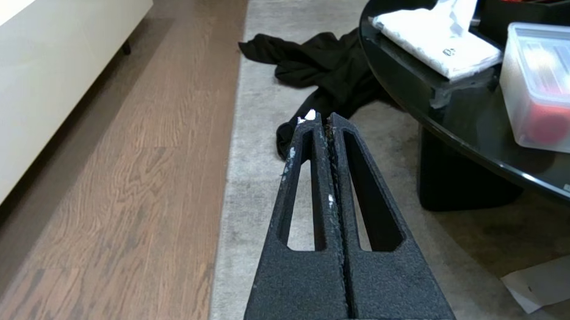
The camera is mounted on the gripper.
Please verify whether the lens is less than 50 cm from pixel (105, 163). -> no
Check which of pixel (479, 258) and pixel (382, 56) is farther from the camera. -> pixel (479, 258)
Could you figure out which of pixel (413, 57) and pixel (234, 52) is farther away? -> pixel (234, 52)
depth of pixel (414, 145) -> 102.8 cm
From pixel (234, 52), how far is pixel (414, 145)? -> 80.7 cm
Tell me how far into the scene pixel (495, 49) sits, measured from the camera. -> 55.2 cm
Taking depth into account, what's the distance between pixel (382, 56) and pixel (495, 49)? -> 16.1 cm
